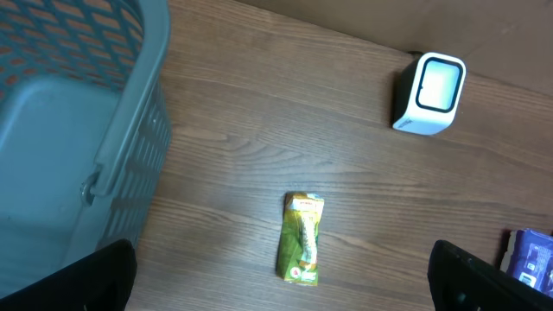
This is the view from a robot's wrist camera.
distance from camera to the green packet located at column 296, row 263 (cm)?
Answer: About 41.5 cm
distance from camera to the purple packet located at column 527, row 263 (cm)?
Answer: About 46.3 cm
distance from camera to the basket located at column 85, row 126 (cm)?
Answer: About 42.7 cm
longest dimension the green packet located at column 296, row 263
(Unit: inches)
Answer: About 5.2 in
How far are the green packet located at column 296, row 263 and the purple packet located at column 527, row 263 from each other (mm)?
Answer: About 391 mm
